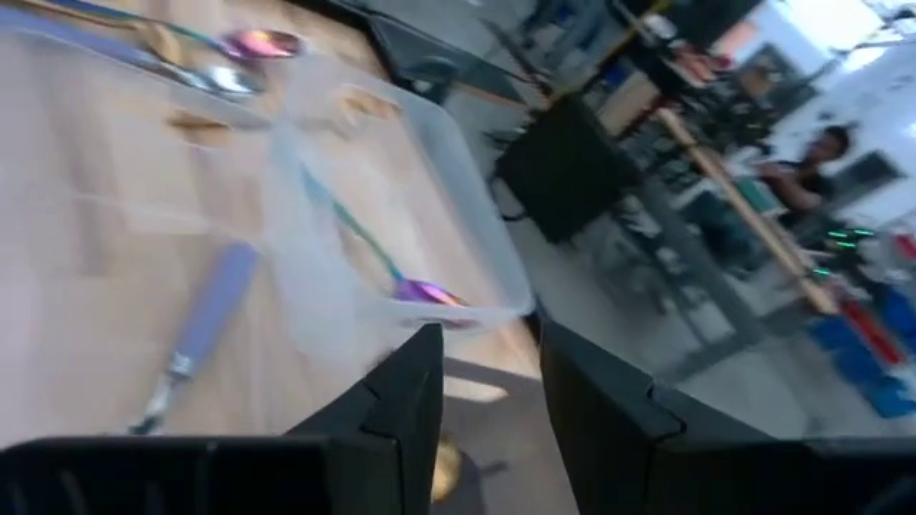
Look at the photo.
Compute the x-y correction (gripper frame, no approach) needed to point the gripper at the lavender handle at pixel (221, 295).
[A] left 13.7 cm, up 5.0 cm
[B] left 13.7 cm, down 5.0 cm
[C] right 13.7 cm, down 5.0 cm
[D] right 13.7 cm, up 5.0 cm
B
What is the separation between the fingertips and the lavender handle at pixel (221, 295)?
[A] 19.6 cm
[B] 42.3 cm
A
